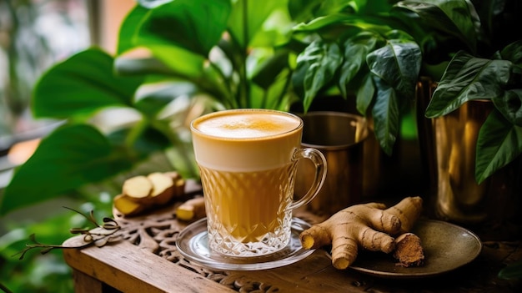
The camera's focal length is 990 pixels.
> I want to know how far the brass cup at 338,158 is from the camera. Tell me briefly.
That's 86.1 centimeters.
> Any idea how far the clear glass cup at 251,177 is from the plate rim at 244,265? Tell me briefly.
Best guess: 7.1 centimeters.
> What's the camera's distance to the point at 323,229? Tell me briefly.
About 78.9 centimeters from the camera.
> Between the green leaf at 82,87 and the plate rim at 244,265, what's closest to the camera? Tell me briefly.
Going with the plate rim.
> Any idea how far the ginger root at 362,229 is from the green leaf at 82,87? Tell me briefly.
Best guess: 39.7 centimeters.
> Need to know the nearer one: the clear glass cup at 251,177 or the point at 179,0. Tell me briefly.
The nearer one is the clear glass cup at 251,177.
